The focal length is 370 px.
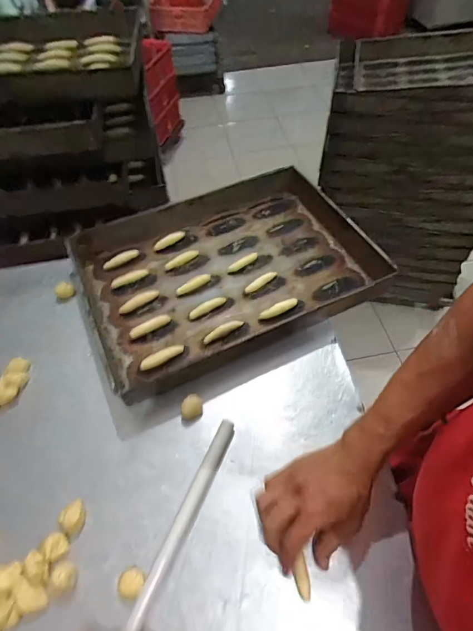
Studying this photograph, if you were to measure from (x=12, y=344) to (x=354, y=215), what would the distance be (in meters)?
1.085

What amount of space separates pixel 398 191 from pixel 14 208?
107.5 cm

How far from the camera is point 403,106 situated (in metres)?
1.004

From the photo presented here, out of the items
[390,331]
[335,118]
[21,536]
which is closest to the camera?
[21,536]

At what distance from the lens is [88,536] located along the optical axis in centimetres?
48.4

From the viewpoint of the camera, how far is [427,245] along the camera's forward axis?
1.322m

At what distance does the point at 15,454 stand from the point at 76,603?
21.7 centimetres

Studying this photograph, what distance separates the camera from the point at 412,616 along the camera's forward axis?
0.431 meters

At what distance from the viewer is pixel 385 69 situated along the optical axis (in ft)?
3.597

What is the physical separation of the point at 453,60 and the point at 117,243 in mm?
1094

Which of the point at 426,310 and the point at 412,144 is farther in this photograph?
the point at 426,310

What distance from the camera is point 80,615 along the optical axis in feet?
1.453

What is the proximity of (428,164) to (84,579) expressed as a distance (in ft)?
4.150

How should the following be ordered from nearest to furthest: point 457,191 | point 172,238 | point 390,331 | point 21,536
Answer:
point 21,536, point 172,238, point 457,191, point 390,331

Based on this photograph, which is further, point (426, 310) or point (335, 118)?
point (426, 310)

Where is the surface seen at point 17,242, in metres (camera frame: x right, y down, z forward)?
(-0.508, -0.170, 0.869)

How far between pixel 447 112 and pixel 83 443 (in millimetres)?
1167

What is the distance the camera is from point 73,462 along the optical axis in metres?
0.540

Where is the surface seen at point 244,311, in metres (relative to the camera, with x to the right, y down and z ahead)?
(0.014, -0.006, 0.667)

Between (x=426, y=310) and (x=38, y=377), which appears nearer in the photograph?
(x=38, y=377)

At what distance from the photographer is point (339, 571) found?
45.3 centimetres

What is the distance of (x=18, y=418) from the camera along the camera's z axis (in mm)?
577

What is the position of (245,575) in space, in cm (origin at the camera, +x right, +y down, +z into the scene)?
(1.1, 31.7, 45.7)
